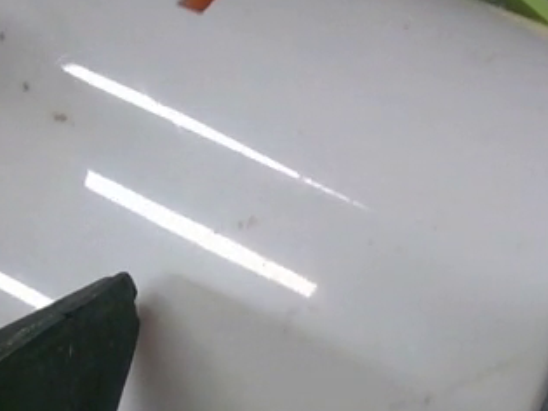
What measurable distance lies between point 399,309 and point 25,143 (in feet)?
0.28

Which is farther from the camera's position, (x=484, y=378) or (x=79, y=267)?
(x=79, y=267)

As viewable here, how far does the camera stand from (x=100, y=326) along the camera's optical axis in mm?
136

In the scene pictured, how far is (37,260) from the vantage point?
0.518 ft

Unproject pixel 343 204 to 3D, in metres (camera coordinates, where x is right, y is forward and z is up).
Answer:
(0.014, 0.146, 0.000)

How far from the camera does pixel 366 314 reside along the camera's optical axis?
0.14 metres

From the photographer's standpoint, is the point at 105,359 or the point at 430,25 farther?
the point at 430,25

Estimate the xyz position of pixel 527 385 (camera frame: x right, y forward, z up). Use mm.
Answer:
(46, 132, -33)

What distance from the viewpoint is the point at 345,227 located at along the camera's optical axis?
14.5 cm

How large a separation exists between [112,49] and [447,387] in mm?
100

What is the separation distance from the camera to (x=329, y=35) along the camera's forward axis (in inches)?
6.42

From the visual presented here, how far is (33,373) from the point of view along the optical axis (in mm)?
112

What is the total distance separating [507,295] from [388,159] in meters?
0.04

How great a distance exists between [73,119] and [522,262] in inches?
3.79

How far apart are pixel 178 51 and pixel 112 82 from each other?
0.050 ft

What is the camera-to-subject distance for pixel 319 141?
0.15 metres

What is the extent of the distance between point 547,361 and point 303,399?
0.05 meters

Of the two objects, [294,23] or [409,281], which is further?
[294,23]

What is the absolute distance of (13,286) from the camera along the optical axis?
0.16 m

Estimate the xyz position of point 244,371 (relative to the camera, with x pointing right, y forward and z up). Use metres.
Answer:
(-0.005, 0.146, -0.032)

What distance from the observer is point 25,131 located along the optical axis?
16.7 cm
